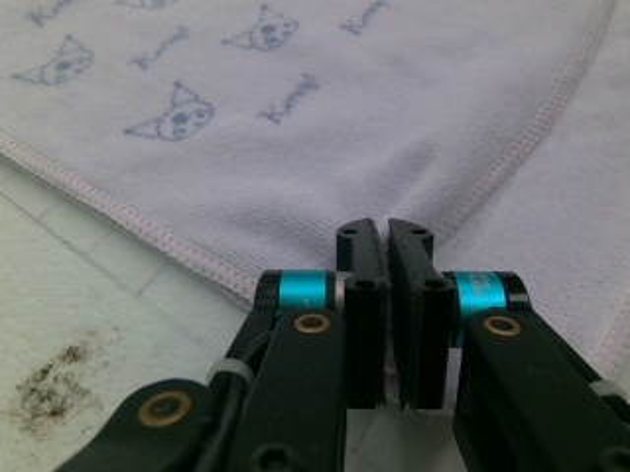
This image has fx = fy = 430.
Question: Less than 70 mm between the lens and the spot at [217, 148]?
Answer: No

Question: What's the camera depth reading for the spot at [440, 138]? Use a full sentence.
Answer: The estimated depth of the spot at [440, 138] from the camera is 128 mm.

Question: Using depth, how far is the spot at [418, 140] from the spot at [532, 343]? Use a full sentence.
Answer: The vector from the spot at [418, 140] to the spot at [532, 343] has a length of 79 mm.

Question: Give me the depth of the spot at [532, 343]. Use a full sentence.
Answer: The range from the camera to the spot at [532, 343] is 64 mm.

Question: Which lies at a shorter distance from the camera: the spot at [60, 124] or the spot at [158, 166]? Use a full sentence.
Answer: Looking at the spot at [60, 124] and the spot at [158, 166], the camera sits closer to the spot at [158, 166].

Question: distance camera the spot at [483, 209]
Use a full sentence.
Answer: The z-distance from the camera to the spot at [483, 209] is 111 mm.

Question: Could you tell me how far apart the spot at [440, 138] and the spot at [217, 148] really are? Use a full sentence.
Answer: The segment joining the spot at [440, 138] and the spot at [217, 148] has a length of 69 mm.

Question: I'm wondering how far the spot at [483, 209] is from the spot at [158, 166]. Use a full sentence.
Answer: Taking depth into account, the spot at [158, 166] and the spot at [483, 209] are 96 mm apart.

